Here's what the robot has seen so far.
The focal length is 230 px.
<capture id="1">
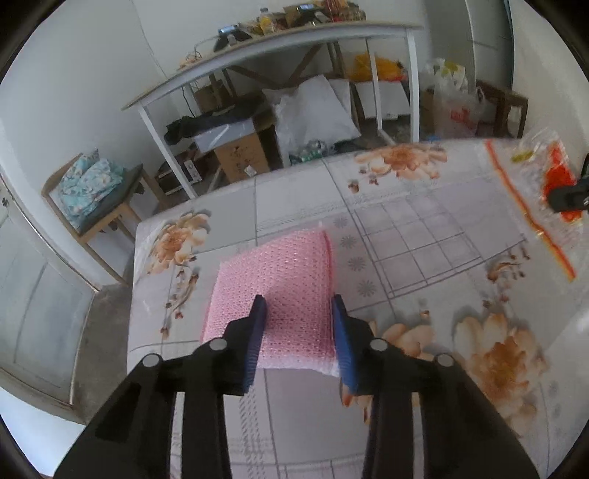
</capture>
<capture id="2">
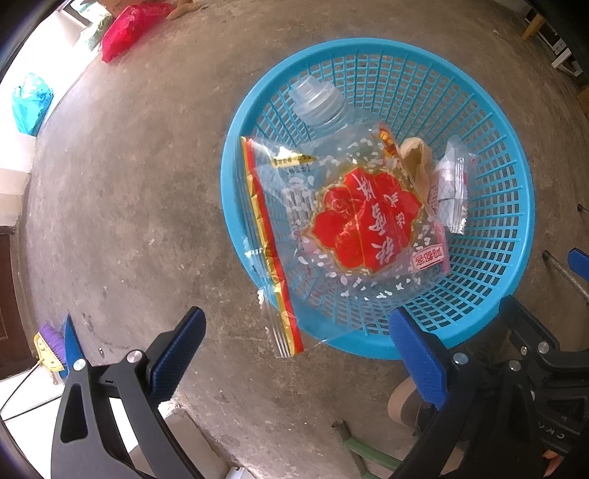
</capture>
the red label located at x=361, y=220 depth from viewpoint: 12.5cm
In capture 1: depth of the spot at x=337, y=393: 12.3cm
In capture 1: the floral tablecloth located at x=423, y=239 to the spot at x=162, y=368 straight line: 19.6cm
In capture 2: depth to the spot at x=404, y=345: 8.5cm
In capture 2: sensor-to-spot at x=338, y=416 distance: 35.7cm
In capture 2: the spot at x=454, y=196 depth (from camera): 13.8cm
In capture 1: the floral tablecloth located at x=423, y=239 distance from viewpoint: 17.0cm
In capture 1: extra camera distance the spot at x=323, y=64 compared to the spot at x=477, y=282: 117.6cm
